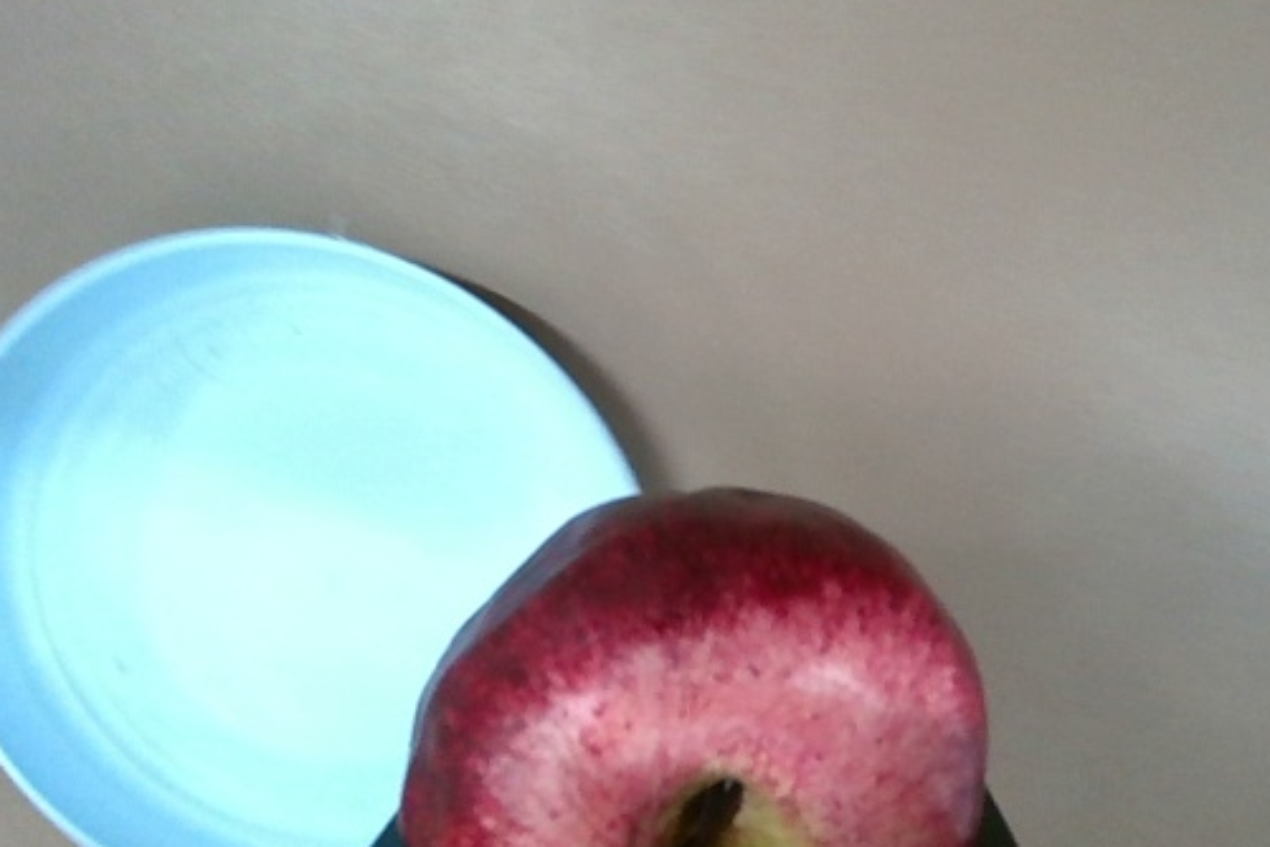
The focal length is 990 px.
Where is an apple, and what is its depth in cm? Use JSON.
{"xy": [695, 779], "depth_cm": 11.3}
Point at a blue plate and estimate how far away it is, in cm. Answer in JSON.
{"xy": [257, 457], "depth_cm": 26.8}
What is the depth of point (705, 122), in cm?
25.4
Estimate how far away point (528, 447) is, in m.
0.265
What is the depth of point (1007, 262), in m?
0.262
